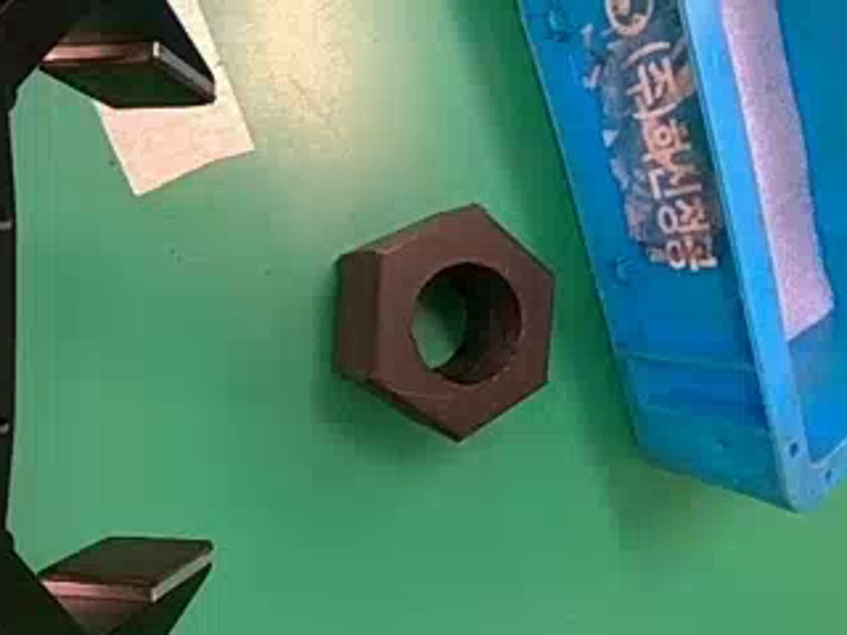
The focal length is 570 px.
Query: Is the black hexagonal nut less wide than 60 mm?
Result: No
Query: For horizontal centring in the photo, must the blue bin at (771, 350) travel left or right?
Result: left
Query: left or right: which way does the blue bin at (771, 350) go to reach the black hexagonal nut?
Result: left
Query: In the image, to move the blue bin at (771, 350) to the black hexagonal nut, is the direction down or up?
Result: up
